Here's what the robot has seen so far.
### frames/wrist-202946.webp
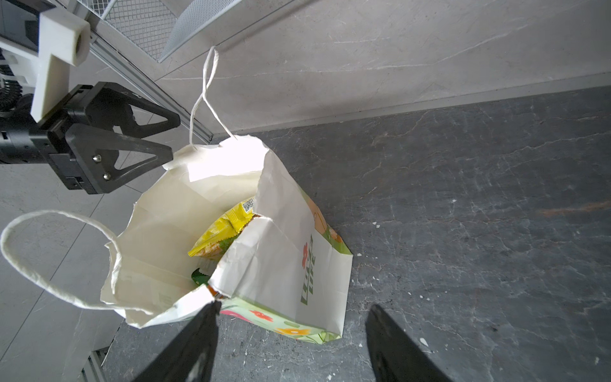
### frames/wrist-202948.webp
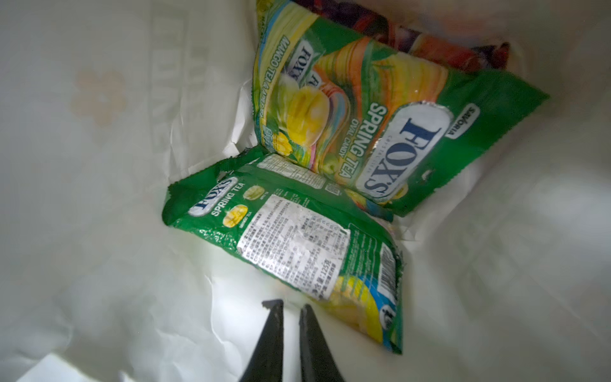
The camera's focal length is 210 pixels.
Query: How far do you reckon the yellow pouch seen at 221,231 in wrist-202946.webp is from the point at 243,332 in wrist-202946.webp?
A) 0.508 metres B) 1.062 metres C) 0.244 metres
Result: C
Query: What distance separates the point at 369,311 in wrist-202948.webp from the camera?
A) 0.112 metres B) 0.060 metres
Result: A
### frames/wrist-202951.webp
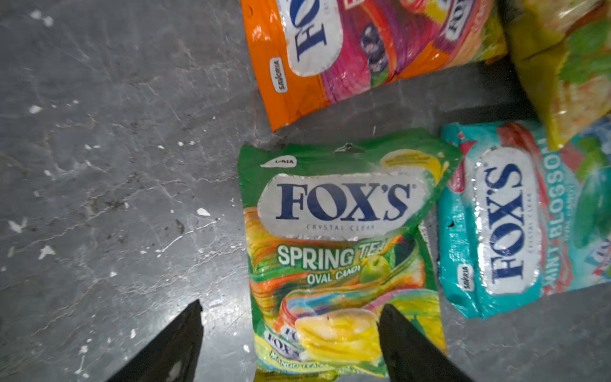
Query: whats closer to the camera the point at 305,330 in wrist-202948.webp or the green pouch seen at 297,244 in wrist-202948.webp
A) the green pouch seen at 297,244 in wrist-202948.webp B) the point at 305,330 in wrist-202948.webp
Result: B
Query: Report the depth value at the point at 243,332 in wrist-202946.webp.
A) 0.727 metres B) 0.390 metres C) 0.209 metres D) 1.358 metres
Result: B
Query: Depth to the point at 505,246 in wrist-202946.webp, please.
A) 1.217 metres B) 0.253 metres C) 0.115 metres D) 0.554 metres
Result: B
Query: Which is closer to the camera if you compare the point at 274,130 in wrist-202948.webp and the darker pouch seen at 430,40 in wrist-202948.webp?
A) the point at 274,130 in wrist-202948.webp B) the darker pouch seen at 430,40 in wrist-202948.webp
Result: B
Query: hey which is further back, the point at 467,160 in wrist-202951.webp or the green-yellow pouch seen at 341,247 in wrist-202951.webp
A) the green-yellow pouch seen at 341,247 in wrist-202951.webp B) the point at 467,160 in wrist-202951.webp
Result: B
